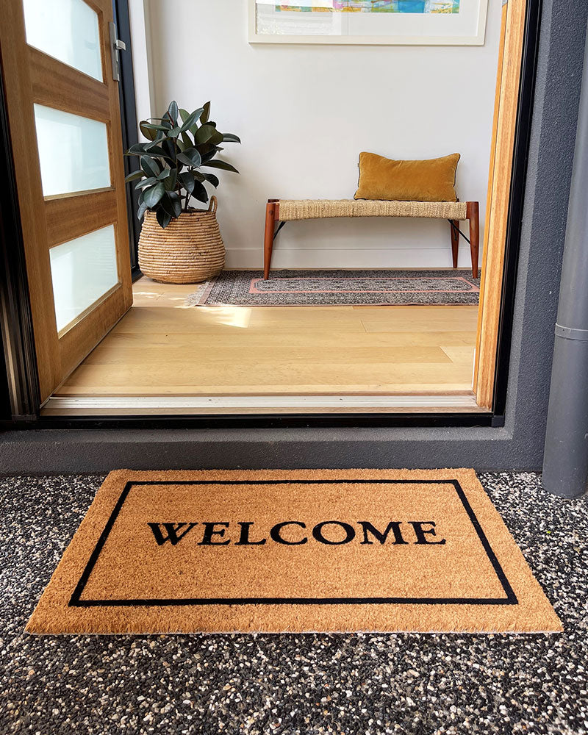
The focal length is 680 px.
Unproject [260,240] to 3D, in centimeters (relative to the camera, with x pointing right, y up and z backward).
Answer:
(-20, 77, -411)

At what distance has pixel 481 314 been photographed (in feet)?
5.64

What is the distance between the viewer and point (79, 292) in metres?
2.26

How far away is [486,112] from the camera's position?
12.9 ft

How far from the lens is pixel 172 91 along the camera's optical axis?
389cm

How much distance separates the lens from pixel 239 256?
412 centimetres

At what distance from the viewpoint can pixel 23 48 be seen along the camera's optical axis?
1.70m

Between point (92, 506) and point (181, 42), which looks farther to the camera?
point (181, 42)

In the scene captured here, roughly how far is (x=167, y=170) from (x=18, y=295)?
1.93 meters

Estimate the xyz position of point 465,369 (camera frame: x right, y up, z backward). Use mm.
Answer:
(543, -6, -2152)

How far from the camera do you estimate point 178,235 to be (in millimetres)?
3486

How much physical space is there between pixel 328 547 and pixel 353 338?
129 centimetres

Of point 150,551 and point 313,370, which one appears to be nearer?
point 150,551

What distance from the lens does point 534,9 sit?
1456 millimetres

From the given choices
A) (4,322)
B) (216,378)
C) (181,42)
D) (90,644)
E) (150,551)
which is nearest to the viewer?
(90,644)

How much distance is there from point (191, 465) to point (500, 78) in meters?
1.17

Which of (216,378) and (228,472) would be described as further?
(216,378)

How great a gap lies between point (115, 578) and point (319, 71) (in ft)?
11.0

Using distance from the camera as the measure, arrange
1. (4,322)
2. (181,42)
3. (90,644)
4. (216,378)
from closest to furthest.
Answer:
(90,644) < (4,322) < (216,378) < (181,42)

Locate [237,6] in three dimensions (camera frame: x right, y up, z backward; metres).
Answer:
(-0.31, 1.99, -3.74)

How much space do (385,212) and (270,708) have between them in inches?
120

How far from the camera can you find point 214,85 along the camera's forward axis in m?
3.86

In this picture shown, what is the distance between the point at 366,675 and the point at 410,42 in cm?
362
